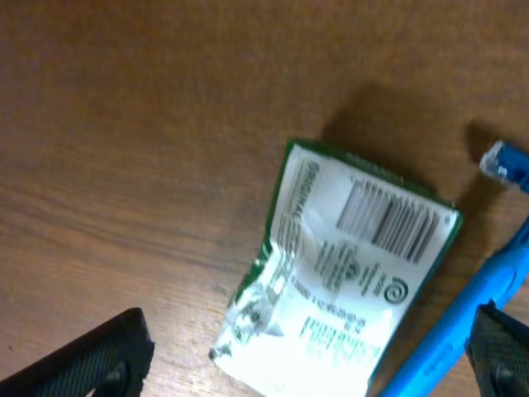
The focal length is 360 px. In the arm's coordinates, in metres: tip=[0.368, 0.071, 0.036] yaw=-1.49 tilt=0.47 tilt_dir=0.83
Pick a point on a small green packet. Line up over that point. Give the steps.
Small green packet: at (362, 229)
Going straight down, the gripper lands at: (322, 308)
Error right in the picture ≈ 0.011 m
Error up in the picture ≈ 0.024 m
Picture right, in the arm's axes = (cos(yaw), sin(yaw)) = (cos(-1.49), sin(-1.49)) = (0.081, -0.997)
Picture up, in the arm's axes = (-sin(yaw), cos(yaw)) = (0.997, 0.081)
Move = error right × picture right + error up × picture up = 0.011 × (0.081, -0.997) + 0.024 × (0.997, 0.081) = (0.025, -0.009) m
Goal = tip + move = (0.368, 0.071) + (0.025, -0.009) = (0.393, 0.062) m
Length of the move = √(0.025² + (-0.009)²) = 0.027 m
Already lined up (within 0.02 m)? 0.027 ≥ 0.02, so no
